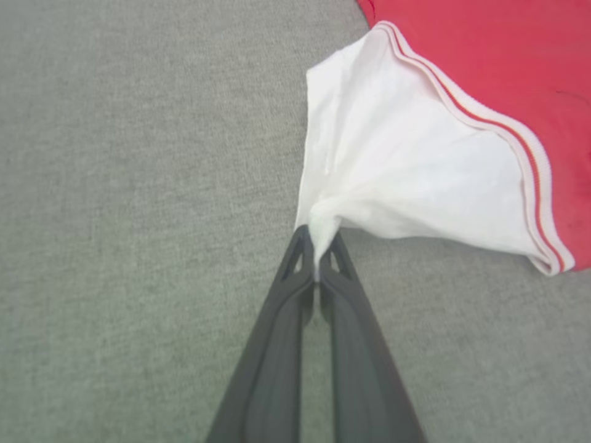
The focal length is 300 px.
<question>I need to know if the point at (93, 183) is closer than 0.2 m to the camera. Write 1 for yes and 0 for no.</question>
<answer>1</answer>
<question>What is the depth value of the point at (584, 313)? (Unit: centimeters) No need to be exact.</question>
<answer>12</answer>
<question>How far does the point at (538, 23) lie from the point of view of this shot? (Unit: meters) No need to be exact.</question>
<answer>0.19</answer>
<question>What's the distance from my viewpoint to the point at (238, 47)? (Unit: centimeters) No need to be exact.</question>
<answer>19</answer>
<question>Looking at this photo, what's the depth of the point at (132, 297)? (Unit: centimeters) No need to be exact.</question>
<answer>13</answer>
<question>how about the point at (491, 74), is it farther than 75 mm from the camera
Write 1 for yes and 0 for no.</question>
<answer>1</answer>
